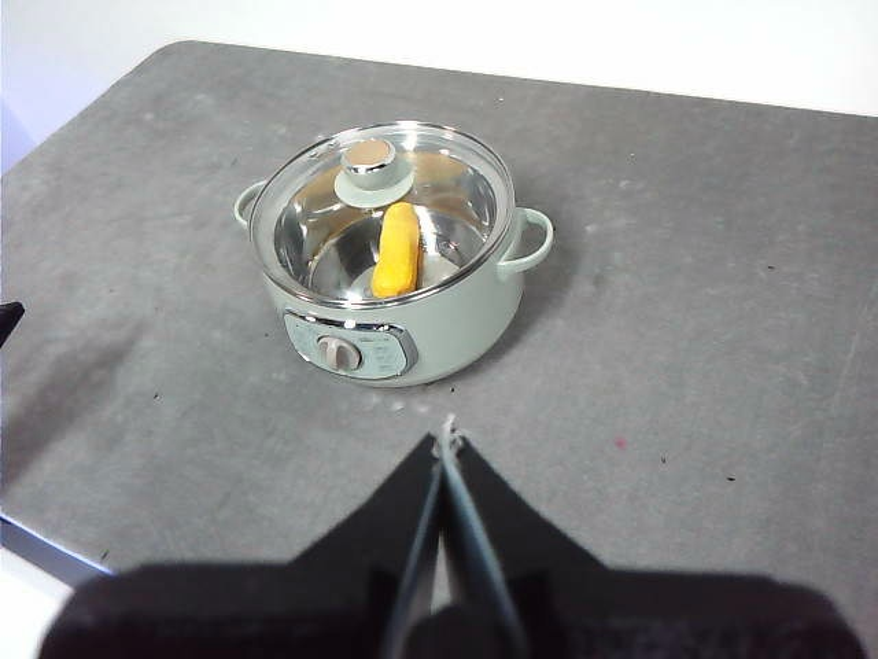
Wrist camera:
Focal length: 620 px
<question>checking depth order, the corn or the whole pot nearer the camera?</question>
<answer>The whole pot.</answer>
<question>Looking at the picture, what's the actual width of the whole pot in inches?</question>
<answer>Probably around 8.9 inches.</answer>
